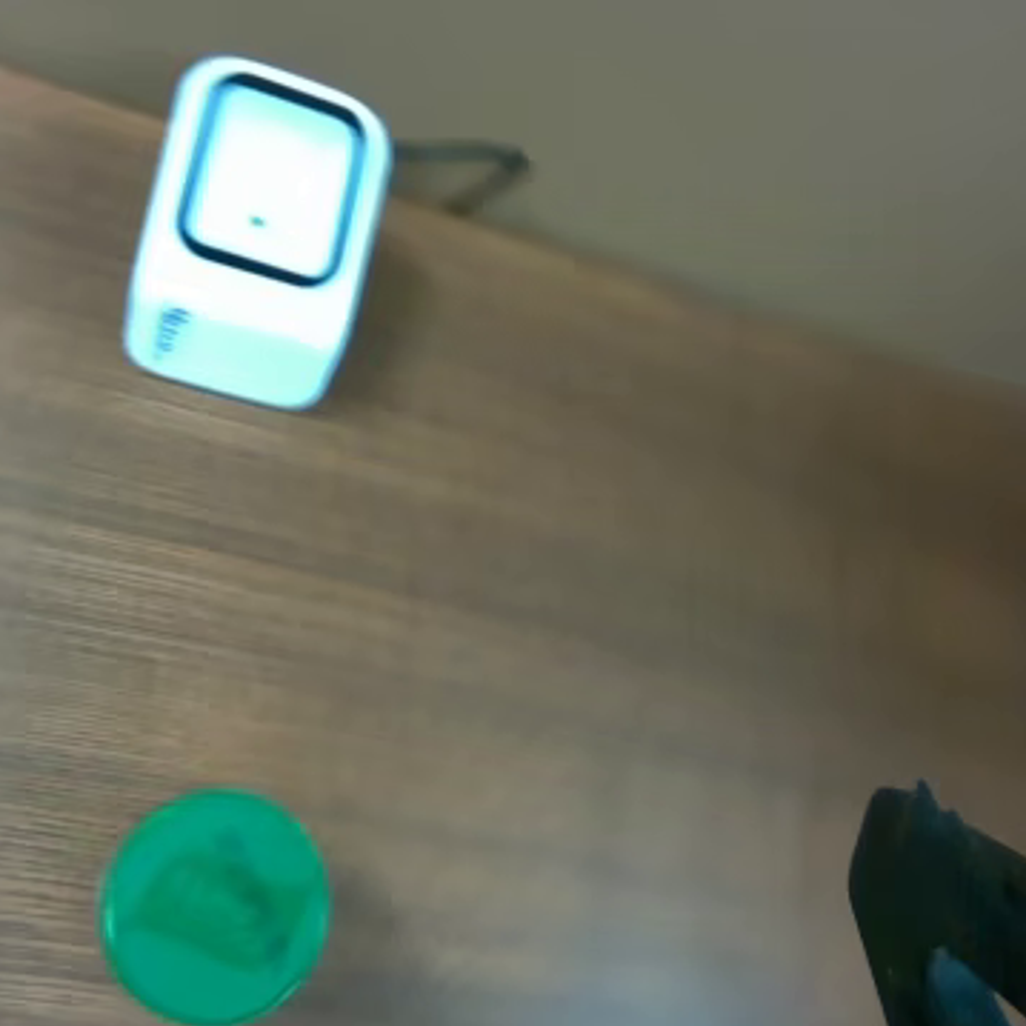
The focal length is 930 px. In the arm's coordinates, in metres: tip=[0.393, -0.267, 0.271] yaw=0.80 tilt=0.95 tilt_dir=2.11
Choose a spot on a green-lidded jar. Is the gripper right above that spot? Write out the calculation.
Green-lidded jar: at (215, 875)
Going straight down, the gripper lands at: (152, 916)
Error right in the image: about 0.017 m
Error up in the image: about 0.011 m
Image right, in the arm's axes = (cos(yaw), sin(yaw)) = (cos(0.80), sin(0.80)) = (0.697, 0.717)
Image up, in the arm's axes = (-sin(yaw), cos(yaw)) = (-0.717, 0.697)
Move = error right * image right + error up * image up = 0.017 * (0.697, 0.717) + 0.011 * (-0.717, 0.697) = (0.004, 0.020) m
Goal = tip + move = (0.393, -0.267) + (0.004, 0.020) = (0.397, -0.247) m
Distance to move = sqrt(0.004^2 + 0.020^2) = 0.02040 m
Lined up (within 0.02 m)? 0.02040 >= 0.02, so no
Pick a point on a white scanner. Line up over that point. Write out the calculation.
White scanner: at (267, 198)
Going straight down, the gripper lands at: (152, 916)
Error right in the image: about 0.015 m
Error up in the image: about 0.280 m
Image right, in the arm's axes = (cos(yaw), sin(yaw)) = (cos(0.80), sin(0.80)) = (0.697, 0.717)
Image up, in the arm's axes = (-sin(yaw), cos(yaw)) = (-0.717, 0.697)
Move = error right * image right + error up * image up = 0.015 * (0.697, 0.717) + 0.280 * (-0.717, 0.697) = (-0.190, 0.206) m
Goal = tip + move = (0.393, -0.267) + (-0.190, 0.206) = (0.203, -0.061) m
Distance to move = sqrt((-0.190)^2 + 0.206^2) = 0.280 m
Already lined up (within 0.02 m)? 0.280 >= 0.02, so no
